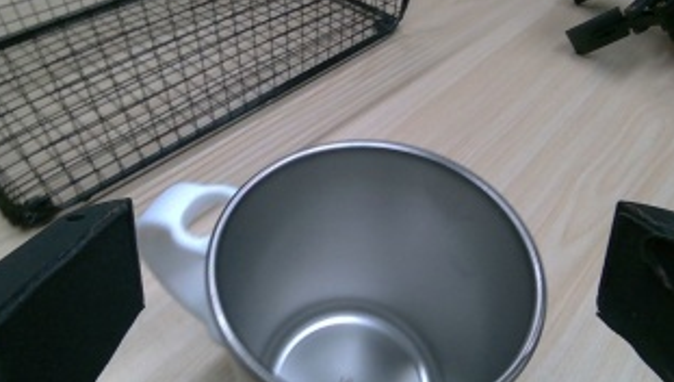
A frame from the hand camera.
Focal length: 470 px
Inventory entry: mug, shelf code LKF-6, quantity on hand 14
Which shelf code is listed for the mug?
LKF-6
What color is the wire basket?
The wire basket is black.
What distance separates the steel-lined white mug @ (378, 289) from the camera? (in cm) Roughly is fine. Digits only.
20
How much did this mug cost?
Can't tell from the photo.
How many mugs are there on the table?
Just one.
